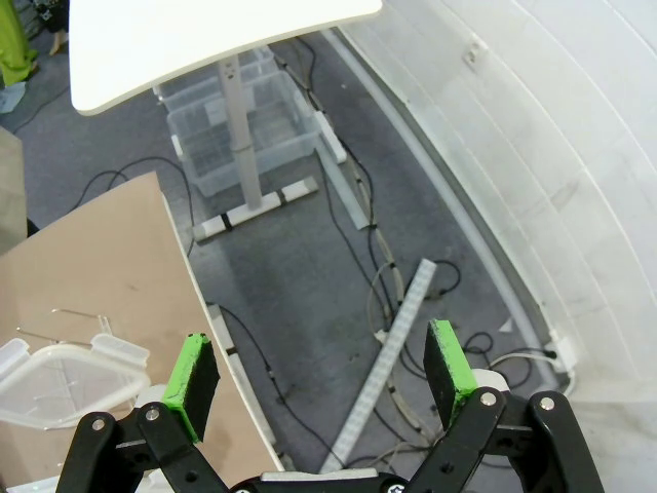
Along the camera's viewing axis, the spot at pixel (344, 203) is 147 cm out.
Comparing the spot at pixel (555, 455) and the spot at pixel (382, 258), the more distant object is the spot at pixel (382, 258).
The straight-line distance between the spot at pixel (344, 203) and the spot at pixel (556, 259) is 83 cm.
Comparing the spot at pixel (319, 302) with the spot at pixel (556, 259), the nearer to the camera is the spot at pixel (556, 259).
